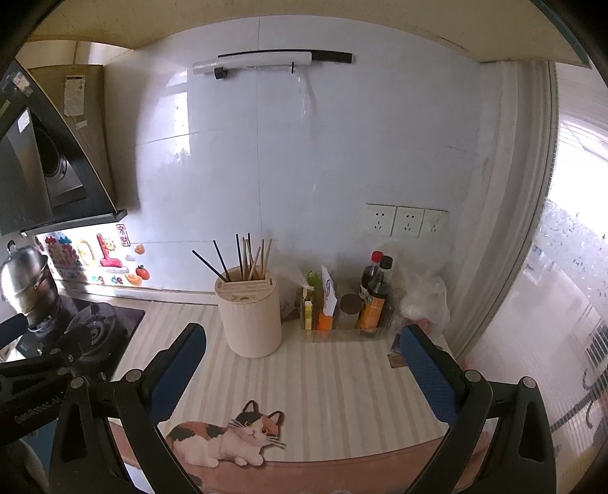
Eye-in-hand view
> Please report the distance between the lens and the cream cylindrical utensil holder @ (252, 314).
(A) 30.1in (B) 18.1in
(B)
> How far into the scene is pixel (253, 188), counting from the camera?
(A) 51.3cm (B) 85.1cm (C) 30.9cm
(A)
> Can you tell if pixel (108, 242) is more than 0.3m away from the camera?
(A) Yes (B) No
(A)
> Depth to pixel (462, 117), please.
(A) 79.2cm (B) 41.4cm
(B)
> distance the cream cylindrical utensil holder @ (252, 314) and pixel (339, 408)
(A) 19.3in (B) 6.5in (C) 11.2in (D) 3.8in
(C)
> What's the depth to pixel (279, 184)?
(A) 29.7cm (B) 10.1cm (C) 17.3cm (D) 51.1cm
(D)
